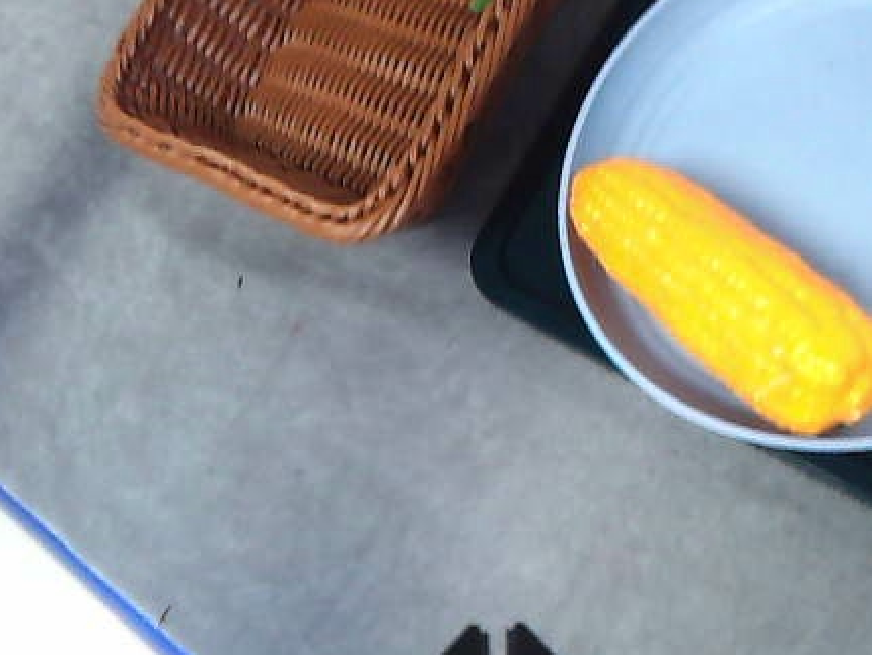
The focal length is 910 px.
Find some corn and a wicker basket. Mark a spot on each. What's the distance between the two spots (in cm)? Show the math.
Corn: pixel (767, 323), depth ~ 28.9 cm
Wicker basket: pixel (321, 90), depth ~ 44.5 cm
Gap across the image ~ 21.5 cm
Depth gap = 44.5 - 28.9 = 15.6 cm
Total distance = sqrt(gap across the image**2 + depth gap**2) = sqrt(21.5**2 + 15.6**2) = 26.6 cm
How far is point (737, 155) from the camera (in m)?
0.351
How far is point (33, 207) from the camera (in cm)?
52.3
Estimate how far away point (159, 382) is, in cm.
44.8
